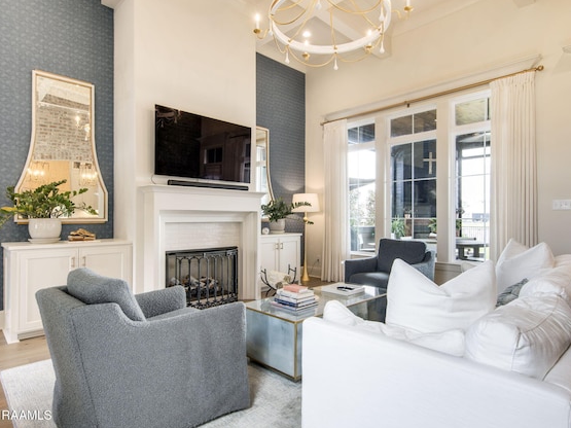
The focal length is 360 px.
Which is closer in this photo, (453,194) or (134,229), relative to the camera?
(134,229)

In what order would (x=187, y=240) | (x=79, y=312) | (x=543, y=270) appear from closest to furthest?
(x=79, y=312)
(x=543, y=270)
(x=187, y=240)

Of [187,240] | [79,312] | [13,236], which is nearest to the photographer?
[79,312]

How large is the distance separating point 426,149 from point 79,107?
422 cm

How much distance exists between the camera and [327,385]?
1356mm

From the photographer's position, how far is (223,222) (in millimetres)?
4469

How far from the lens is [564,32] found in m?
3.72

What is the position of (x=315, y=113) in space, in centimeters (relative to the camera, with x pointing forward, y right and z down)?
(611, 51, -170)

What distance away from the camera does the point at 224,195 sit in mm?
4200

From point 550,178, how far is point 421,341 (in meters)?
3.57

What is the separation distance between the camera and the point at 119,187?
3932mm

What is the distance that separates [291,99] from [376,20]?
1.89 m

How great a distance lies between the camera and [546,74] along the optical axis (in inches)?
150

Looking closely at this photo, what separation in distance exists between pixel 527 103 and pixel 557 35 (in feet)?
2.39

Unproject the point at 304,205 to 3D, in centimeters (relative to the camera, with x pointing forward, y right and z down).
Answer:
(563, 29, -14)

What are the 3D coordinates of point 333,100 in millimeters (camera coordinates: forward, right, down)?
(5860, 787, -1846)

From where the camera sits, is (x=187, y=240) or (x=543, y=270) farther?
(x=187, y=240)

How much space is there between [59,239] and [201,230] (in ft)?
4.63

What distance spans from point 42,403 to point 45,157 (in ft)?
8.03

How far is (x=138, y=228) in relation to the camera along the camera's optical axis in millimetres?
3693

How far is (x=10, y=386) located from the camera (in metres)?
2.25

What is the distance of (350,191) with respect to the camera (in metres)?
5.78

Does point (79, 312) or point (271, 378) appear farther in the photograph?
point (271, 378)
